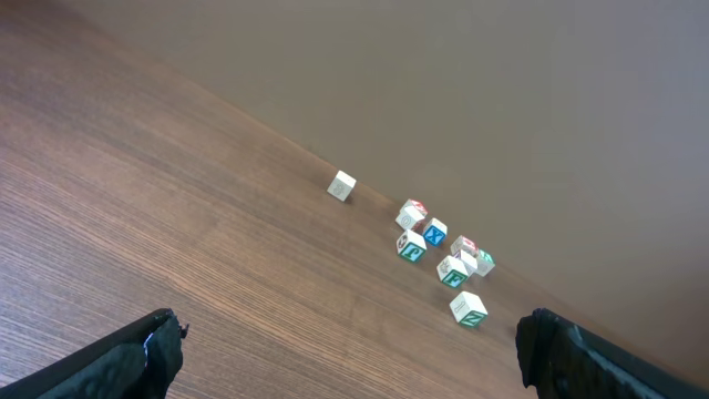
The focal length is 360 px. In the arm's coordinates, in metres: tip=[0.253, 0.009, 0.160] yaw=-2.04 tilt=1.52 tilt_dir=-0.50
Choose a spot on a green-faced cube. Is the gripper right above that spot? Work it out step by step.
Green-faced cube: at (469, 309)
Going straight down, the gripper lands: below the picture
Error right in the picture ≈ 0.260 m
Error up in the picture ≈ 0.259 m
Picture right, in the arm's axes = (cos(yaw), sin(yaw)) = (cos(-2.04), sin(-2.04)) = (-0.452, -0.892)
Picture up, in the arm's axes = (-sin(yaw), cos(yaw)) = (0.892, -0.452)
Move = error right · picture right + error up · picture up = 0.260 · (-0.452, -0.892) + 0.259 · (0.892, -0.452) = (0.114, -0.349) m
Goal = tip + move = (0.253, 0.009) + (0.114, -0.349) = (0.367, -0.340) m
Length of the move = √(0.114² + (-0.349)²) = 0.367 m
Lined up (within 0.02 m)? 0.367 ≥ 0.02, so no
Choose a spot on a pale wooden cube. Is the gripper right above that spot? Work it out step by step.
Pale wooden cube: at (451, 267)
Going straight down, the gripper lands: below the picture
Error right in the picture ≈ 0.251 m
Error up in the picture ≈ 0.332 m
Picture right, in the arm's axes = (cos(yaw), sin(yaw)) = (cos(-2.04), sin(-2.04)) = (-0.452, -0.892)
Picture up, in the arm's axes = (-sin(yaw), cos(yaw)) = (0.892, -0.452)
Move = error right · picture right + error up · picture up = 0.251 · (-0.452, -0.892) + 0.332 · (0.892, -0.452) = (0.183, -0.374) m
Goal = tip + move = (0.253, 0.009) + (0.183, -0.374) = (0.436, -0.365) m
Length of the move = √(0.183² + (-0.374)²) = 0.416 m
Lined up (within 0.02 m)? 0.416 ≥ 0.02, so no
